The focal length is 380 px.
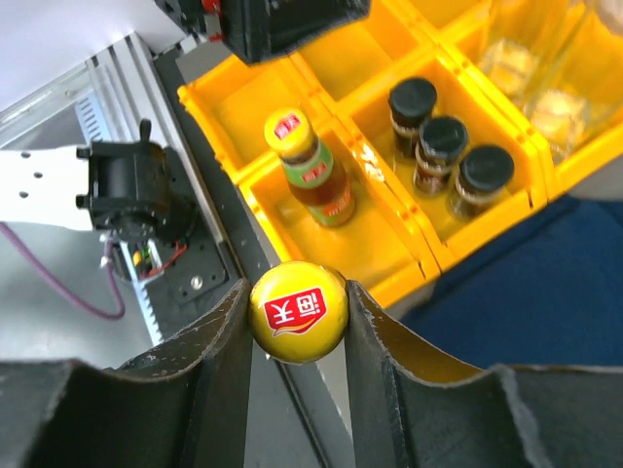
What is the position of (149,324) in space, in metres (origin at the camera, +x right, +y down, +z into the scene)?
(-0.195, 0.104, 0.457)

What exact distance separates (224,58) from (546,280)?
0.470 metres

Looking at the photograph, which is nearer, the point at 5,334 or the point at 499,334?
the point at 499,334

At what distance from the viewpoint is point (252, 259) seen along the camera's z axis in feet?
1.523

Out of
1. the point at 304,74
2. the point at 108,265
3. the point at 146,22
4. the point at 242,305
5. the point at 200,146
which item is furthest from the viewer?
the point at 146,22

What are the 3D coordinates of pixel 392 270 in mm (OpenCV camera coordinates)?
(86, 35, 404)

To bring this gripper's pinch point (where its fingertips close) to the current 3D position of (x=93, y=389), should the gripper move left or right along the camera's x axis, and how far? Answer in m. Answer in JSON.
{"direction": "left", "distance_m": 0.018}

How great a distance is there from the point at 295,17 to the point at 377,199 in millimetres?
227

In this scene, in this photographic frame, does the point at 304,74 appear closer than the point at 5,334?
Yes

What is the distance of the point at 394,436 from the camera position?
61 mm

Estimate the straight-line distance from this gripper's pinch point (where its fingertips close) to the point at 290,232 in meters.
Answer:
0.293

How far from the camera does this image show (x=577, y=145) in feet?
1.174

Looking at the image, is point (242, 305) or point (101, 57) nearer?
point (242, 305)

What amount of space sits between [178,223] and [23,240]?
27.1cm

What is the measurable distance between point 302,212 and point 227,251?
4.02 inches

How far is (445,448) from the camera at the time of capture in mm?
48

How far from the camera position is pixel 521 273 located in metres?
0.348

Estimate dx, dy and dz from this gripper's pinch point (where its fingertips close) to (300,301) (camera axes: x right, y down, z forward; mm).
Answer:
(0, 0, -28)

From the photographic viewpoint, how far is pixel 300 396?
41.5 centimetres

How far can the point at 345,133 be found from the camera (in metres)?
0.369

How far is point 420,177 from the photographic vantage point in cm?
37.4

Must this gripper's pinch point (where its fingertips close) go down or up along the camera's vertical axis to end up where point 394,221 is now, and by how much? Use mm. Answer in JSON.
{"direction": "up", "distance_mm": 35}

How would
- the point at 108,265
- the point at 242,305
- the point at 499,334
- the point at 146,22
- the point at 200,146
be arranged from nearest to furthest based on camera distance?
the point at 242,305
the point at 499,334
the point at 108,265
the point at 200,146
the point at 146,22

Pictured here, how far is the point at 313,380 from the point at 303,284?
322 mm

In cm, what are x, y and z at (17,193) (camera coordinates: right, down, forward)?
(-24.0, -3.6, 30.7)

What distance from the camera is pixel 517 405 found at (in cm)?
3.2

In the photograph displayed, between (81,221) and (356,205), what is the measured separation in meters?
0.273
